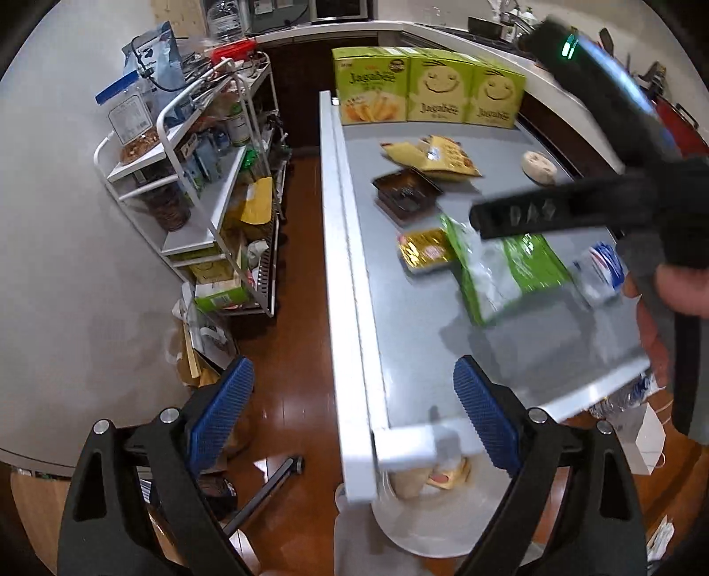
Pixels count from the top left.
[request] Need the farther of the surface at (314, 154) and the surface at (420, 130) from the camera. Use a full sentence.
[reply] From the camera's viewpoint, the farther of the surface at (314, 154) and the surface at (420, 130) is the surface at (314, 154).
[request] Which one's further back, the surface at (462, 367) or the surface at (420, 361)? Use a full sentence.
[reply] Given the surface at (462, 367) and the surface at (420, 361), the farther one from the lens is the surface at (420, 361).
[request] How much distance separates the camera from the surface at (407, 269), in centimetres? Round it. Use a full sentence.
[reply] In camera coordinates, the surface at (407, 269) has a depth of 23 centimeters.
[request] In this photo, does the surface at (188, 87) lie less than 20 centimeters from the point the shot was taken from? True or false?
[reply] false
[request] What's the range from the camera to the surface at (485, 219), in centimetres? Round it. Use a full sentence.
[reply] Measured from the camera, the surface at (485, 219) is 11 centimeters away.
